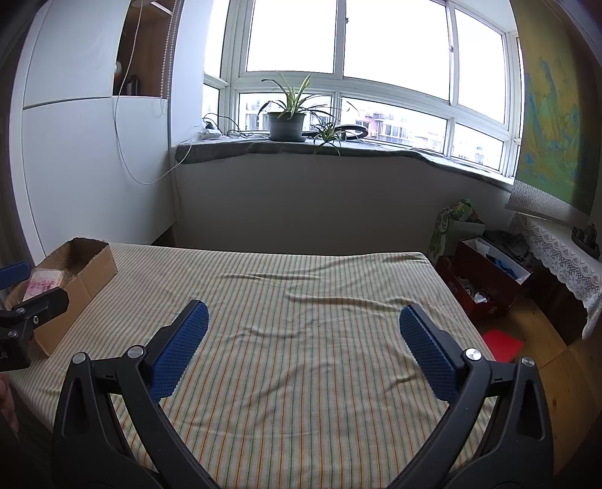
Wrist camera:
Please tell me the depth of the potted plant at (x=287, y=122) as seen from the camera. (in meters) 0.785
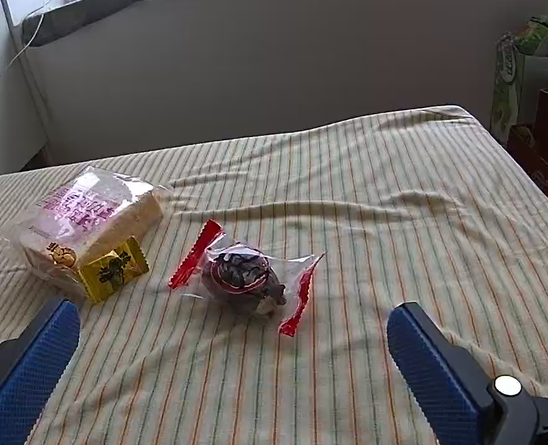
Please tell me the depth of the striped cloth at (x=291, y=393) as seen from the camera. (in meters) 0.175
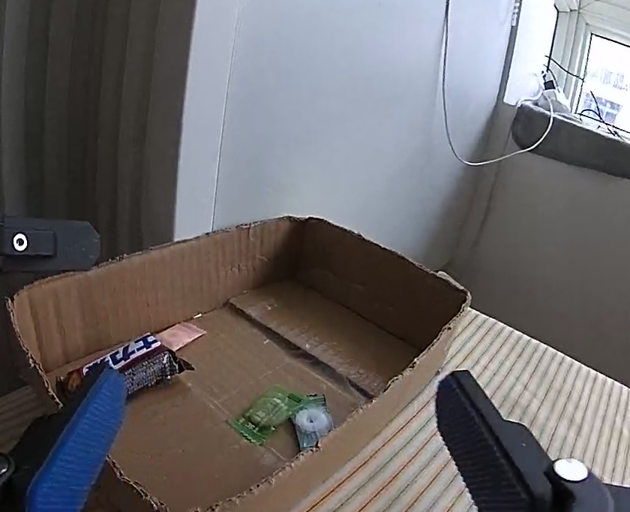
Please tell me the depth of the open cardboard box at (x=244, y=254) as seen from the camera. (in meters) 0.357
